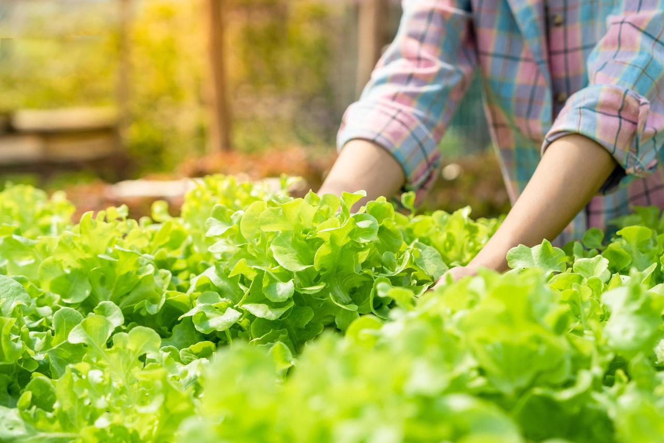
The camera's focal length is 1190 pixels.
I'd like the distance from the camera to the shirt cuff located at <609, 127>. Measure in m. Answer in a sentence.
I'd estimate 1.44 metres.
What distance separates the spot at <11, 203> from the camera? Measure in m. Answer in a sentence.
Its depth is about 1.73 metres.
I'd like to know how much farther the spot at <54, 266> is than the spot at <591, 409> from where the camera is. Measure in m. Tell me briefly.
Close to 0.34 metres.
Estimate how far from the lens the spot at <663, 223> is. Measure in m. Tell me briefly.
Maybe 1.59 metres.
Roughly how far is the shirt cuff located at <609, 127> from the spot at <591, 409> in the actual scene? Measure in m. Tell me briefly.
Roughly 0.51 metres in a straight line.
